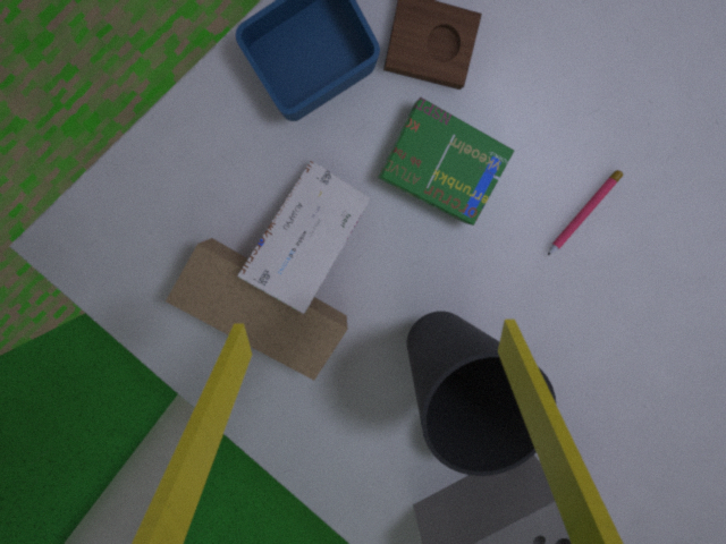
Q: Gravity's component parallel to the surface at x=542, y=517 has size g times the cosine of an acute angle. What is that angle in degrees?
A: 90 degrees.
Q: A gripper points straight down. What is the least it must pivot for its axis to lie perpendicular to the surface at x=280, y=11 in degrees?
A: 89 degrees.
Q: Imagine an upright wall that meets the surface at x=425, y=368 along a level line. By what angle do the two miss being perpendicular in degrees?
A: 84 degrees.
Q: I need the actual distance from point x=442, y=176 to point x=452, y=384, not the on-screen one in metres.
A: 0.17 m.
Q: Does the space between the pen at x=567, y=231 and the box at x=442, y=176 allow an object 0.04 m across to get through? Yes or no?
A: Yes.
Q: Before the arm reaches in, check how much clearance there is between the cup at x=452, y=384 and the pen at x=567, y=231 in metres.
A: 0.09 m.
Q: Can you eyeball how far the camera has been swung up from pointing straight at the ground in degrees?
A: 13 degrees.
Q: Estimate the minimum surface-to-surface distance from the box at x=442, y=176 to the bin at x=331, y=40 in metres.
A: 0.04 m.
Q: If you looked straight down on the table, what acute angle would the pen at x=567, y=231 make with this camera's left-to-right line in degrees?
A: 52 degrees.
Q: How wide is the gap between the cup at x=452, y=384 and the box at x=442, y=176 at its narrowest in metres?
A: 0.07 m.
